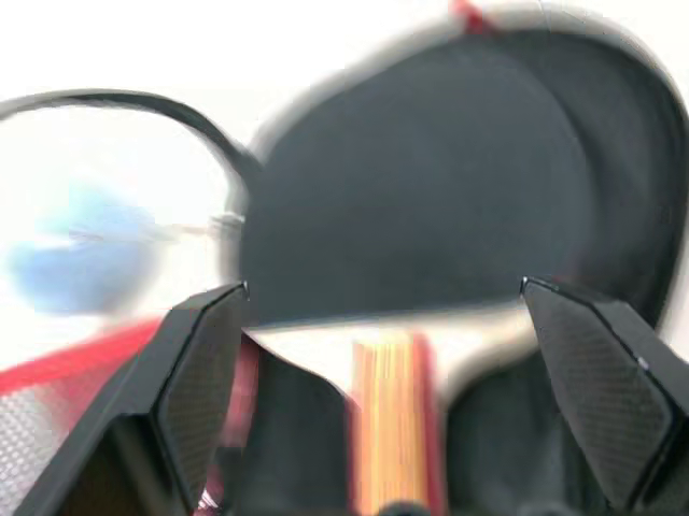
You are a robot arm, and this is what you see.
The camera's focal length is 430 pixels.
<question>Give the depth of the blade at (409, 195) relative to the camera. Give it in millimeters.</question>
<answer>197 mm</answer>
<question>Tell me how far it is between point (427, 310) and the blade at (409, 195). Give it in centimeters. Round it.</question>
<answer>6 cm</answer>
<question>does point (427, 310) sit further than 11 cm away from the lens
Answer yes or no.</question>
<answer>Yes</answer>
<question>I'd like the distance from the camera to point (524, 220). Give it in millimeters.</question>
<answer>169 mm</answer>
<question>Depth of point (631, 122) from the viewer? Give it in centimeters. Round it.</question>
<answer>17 cm</answer>
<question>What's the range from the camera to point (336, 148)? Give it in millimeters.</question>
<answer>233 mm</answer>
